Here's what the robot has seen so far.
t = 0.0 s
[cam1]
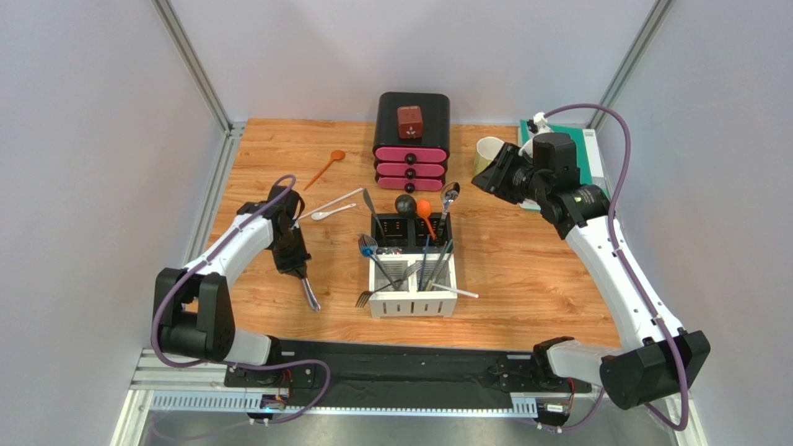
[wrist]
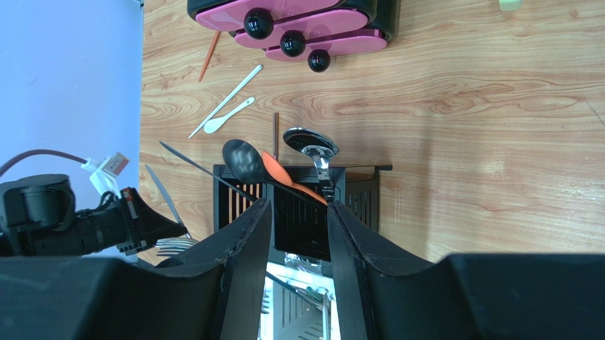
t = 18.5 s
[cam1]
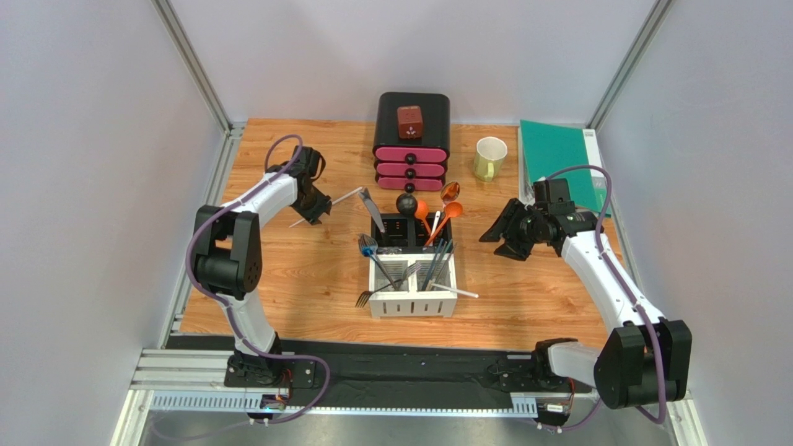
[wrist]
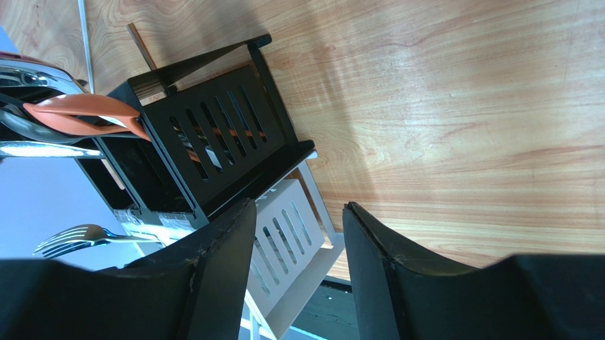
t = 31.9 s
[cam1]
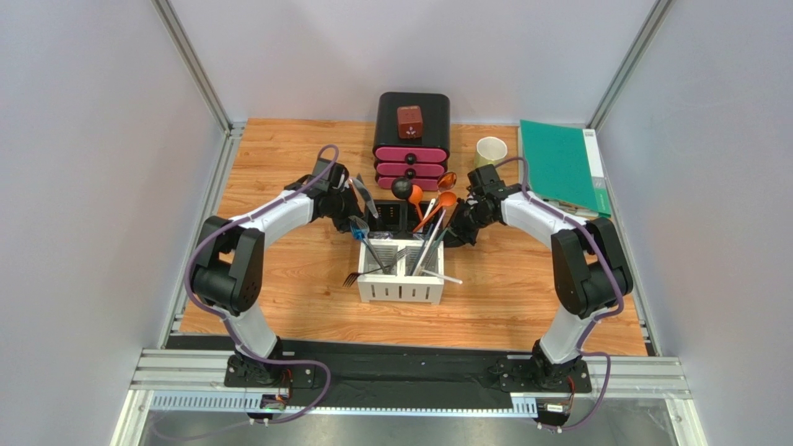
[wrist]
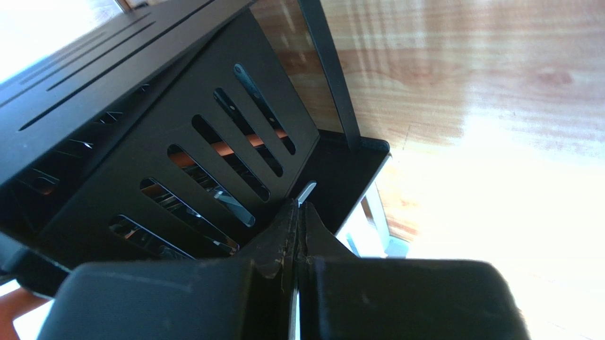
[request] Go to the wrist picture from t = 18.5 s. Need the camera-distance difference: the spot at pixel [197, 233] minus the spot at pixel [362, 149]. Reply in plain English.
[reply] Around -16.5 cm, I think.
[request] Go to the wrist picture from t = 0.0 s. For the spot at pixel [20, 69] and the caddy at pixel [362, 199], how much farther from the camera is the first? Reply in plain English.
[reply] By about 28.6 cm.
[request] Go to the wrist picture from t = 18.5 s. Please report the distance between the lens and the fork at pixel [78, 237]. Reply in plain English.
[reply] 29.4 cm.
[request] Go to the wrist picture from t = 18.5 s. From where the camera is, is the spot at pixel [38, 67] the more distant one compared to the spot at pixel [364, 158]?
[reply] no
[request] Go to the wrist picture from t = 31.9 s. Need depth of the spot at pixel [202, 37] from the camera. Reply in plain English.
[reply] Looks like 12.0 cm.
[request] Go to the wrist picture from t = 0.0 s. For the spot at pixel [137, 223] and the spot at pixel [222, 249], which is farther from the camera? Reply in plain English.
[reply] That's the spot at pixel [137, 223].
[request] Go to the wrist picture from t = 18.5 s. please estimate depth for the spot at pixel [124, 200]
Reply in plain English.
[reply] The depth is 32.1 cm.
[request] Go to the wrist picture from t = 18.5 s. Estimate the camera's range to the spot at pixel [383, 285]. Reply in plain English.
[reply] Roughly 7.6 cm.
